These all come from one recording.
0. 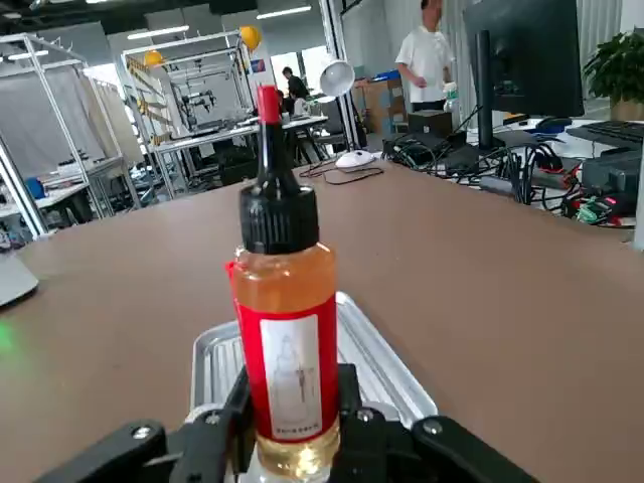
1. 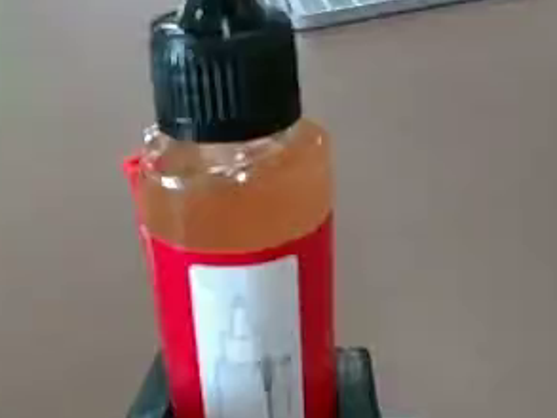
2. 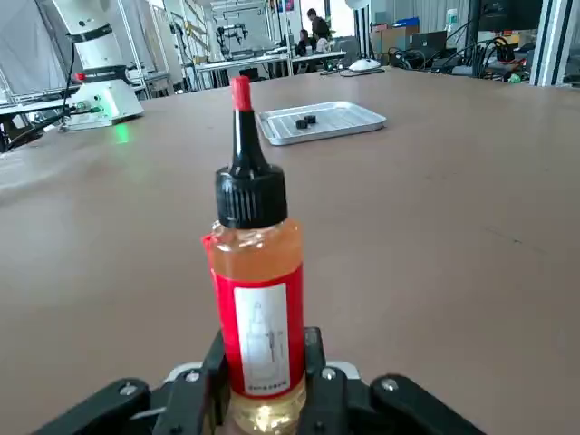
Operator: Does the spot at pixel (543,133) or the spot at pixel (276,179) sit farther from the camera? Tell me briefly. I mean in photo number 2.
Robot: The spot at pixel (543,133) lies farther out.
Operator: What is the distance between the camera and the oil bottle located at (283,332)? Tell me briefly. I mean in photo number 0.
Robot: Around 109 millimetres.
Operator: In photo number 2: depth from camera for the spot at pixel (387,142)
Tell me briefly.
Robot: Its depth is about 492 millimetres.
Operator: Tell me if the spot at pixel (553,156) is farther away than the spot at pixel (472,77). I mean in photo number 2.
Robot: no
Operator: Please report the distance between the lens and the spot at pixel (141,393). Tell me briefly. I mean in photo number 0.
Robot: Close to 421 millimetres.
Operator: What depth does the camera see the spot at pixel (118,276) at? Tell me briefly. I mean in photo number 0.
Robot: Around 779 millimetres.
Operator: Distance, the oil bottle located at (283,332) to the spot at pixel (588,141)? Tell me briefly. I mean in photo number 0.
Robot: That's roughly 1224 millimetres.
